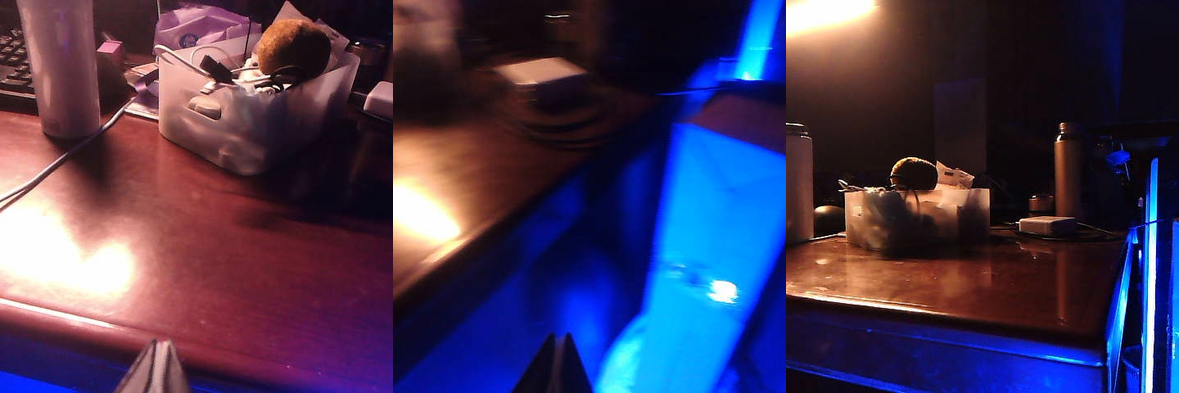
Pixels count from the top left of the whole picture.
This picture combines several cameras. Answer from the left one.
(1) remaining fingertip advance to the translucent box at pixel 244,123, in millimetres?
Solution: Around 276 mm forward.
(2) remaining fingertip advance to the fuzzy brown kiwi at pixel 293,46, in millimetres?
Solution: Around 304 mm forward.
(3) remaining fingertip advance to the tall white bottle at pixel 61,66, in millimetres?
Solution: Around 317 mm forward.
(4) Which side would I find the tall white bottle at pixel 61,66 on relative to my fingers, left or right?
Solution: Pretty sure it's left.
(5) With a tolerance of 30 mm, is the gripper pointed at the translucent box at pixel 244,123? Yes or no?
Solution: No.
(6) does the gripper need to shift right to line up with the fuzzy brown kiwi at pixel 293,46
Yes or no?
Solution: Yes.
